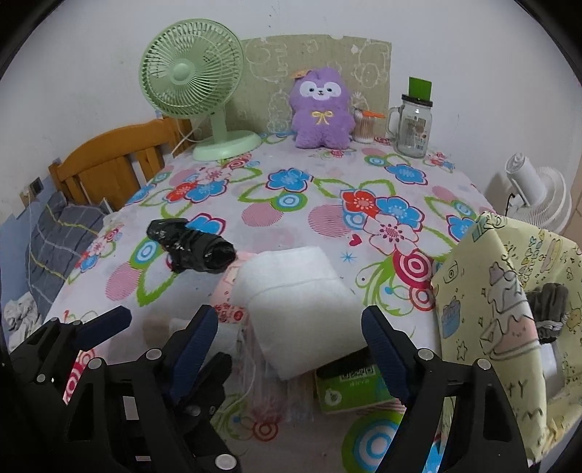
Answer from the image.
[request] quick check: the cotton swab jar at (364, 127) or the point at (342, 327) closer to cam? Use a full sentence.
[reply] Between the cotton swab jar at (364, 127) and the point at (342, 327), the lens is nearest to the point at (342, 327).
[request] Find the depth of the point at (225, 162). Use a full sentence.
[reply] The point at (225, 162) appears at a camera distance of 42.9 cm.
[request] The folded white cloth at (302, 291) is how far from the camera? Use a full sentence.
[reply] The folded white cloth at (302, 291) is at a depth of 14.0 cm.
[request] Compare the depth of the point at (463, 232) and the point at (341, 325). Which is farther? Use a full sentence.
[reply] Checking the point at (463, 232) against the point at (341, 325), the farther from the camera turns out to be the point at (463, 232).
[request] Where along the depth axis is the point at (469, 261), counting from the camera? Use a full sentence.
[reply] The distance from the camera to the point at (469, 261) is 11.8 cm.
